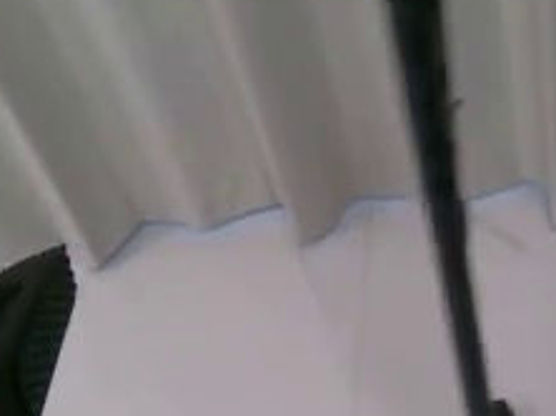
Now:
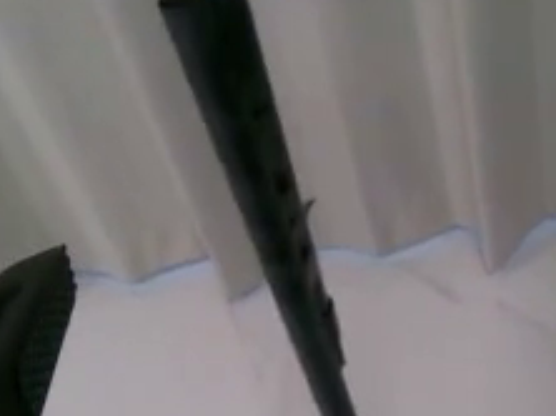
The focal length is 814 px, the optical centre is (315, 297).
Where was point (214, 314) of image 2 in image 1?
[284, 259]
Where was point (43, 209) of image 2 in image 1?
[123, 160]
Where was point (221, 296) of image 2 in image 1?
[292, 242]
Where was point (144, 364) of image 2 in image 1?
[218, 311]
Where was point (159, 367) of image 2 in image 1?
[233, 314]
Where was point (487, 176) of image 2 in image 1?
out of view
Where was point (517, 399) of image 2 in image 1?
out of view
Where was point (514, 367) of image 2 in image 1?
out of view
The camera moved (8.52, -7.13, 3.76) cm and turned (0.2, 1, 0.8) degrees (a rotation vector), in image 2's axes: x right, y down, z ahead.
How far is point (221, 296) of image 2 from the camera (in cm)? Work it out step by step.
Same point in image 1: (292, 242)
Lens distortion: small
Without the rotation = (292, 242) rotated by (-0.2, -1, -0.8) degrees = (277, 245)
Parallax in x = 277 − 221 = 56 px
Pixels from centre = 277 − 315 = -38 px
Depth = (focal length × move right − pixels from centre × move ahead) ÷ parallax = (814 × 8.52 − (-38) × 3.76) ÷ 56 = (6935.28 − (-142.88)) ÷ 56 = 7078.16 ÷ 56 = 126.4 cm
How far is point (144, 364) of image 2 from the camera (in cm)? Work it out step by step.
Same point in image 1: (218, 311)
Lens distortion: small
Without the rotation = (218, 311) rotated by (-0.2, -1, -0.8) degrees = (204, 315)
Parallax in x = 204 − 144 = 60 px
Pixels from centre = 204 − 315 = -111 px
Depth = (focal length × move right − pixels from centre × move ahead) ÷ parallax = (814 × 8.52 − (-111) × 3.76) ÷ 60 = (6935.28 − (-417.36)) ÷ 60 = 7352.64 ÷ 60 = 122.5 cm
